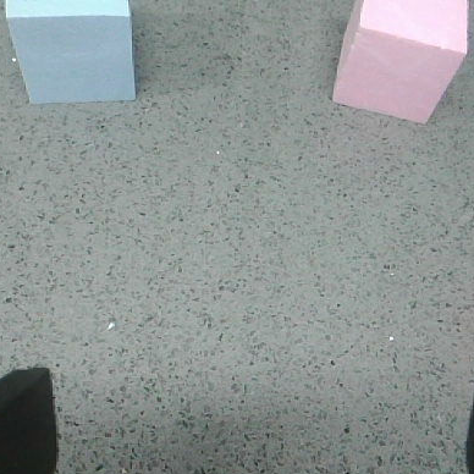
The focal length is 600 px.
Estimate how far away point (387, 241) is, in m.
0.338
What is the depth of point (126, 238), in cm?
31.6
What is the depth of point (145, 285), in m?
0.305
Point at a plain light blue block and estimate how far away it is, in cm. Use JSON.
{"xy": [72, 43], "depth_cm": 31.6}
